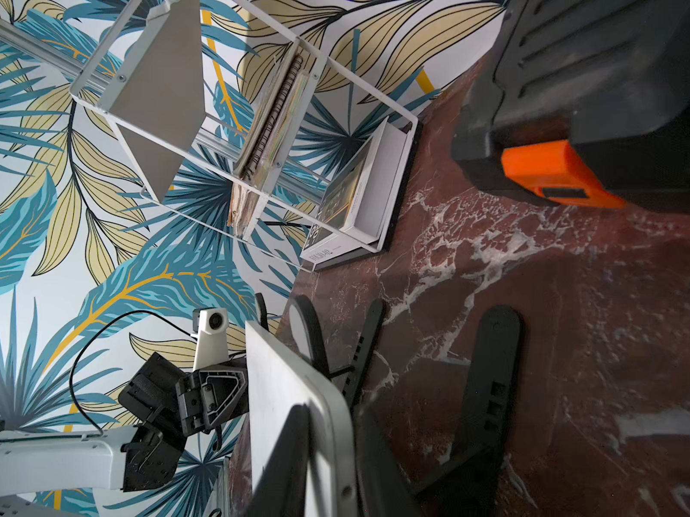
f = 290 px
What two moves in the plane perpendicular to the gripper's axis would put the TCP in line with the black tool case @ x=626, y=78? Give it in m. Right by 0.10 m, up by 0.09 m.
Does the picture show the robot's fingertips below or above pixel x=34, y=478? Above.
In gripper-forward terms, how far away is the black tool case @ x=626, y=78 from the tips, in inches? 2 in.
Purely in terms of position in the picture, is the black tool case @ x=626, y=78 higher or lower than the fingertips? Higher.
